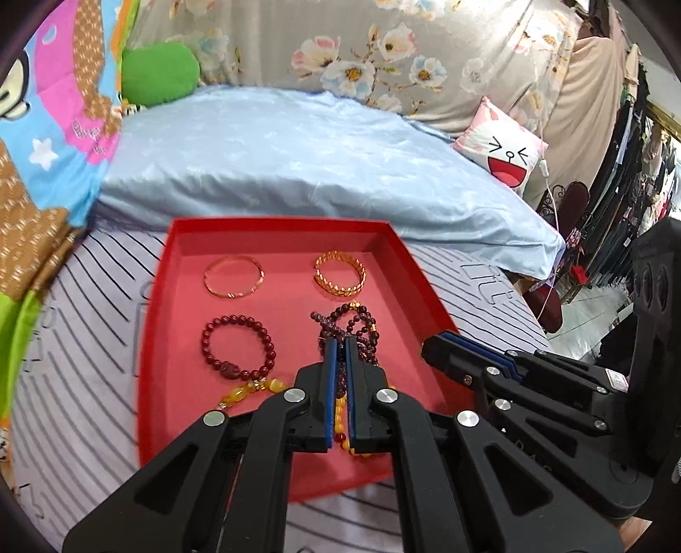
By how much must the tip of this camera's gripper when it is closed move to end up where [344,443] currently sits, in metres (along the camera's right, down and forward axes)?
(0.003, 0.086, 0.031)

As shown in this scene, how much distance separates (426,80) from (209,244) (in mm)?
1147

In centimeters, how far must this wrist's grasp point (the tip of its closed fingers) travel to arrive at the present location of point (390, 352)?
11.7

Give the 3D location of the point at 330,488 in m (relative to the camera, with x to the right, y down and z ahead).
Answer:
(-0.007, 0.145, 0.135)

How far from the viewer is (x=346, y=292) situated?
0.873 feet

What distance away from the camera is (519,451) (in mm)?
47

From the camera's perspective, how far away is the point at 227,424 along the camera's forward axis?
0.207ft

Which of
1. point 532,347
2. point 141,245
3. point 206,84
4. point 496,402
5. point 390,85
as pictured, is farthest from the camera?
point 390,85

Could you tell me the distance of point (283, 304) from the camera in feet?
0.795

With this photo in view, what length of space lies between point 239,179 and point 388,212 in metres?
0.238

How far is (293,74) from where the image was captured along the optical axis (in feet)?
2.649

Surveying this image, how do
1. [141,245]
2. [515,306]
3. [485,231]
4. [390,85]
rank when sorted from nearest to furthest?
1. [141,245]
2. [515,306]
3. [485,231]
4. [390,85]

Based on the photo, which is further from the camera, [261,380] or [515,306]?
[515,306]

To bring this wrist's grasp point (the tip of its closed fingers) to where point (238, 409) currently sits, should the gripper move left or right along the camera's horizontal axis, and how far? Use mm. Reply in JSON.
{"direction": "left", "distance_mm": 74}

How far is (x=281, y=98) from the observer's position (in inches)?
30.33

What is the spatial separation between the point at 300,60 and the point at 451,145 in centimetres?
73.0

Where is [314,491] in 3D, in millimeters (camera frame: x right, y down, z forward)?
(-18, 146, 132)

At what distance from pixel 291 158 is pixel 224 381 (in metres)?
0.362

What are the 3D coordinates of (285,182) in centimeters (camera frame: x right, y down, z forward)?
(-7.9, -13.4, 35.2)

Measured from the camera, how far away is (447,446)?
0.062m

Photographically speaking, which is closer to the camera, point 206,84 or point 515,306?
point 515,306

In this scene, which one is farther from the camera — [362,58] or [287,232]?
[362,58]

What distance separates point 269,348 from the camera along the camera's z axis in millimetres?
202

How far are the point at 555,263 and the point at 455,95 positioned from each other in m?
0.837

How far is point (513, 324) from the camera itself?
12.01 inches

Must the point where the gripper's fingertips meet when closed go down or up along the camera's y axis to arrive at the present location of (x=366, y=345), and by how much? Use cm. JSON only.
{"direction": "down", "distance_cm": 2.7}

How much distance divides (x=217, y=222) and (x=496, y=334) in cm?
34.5
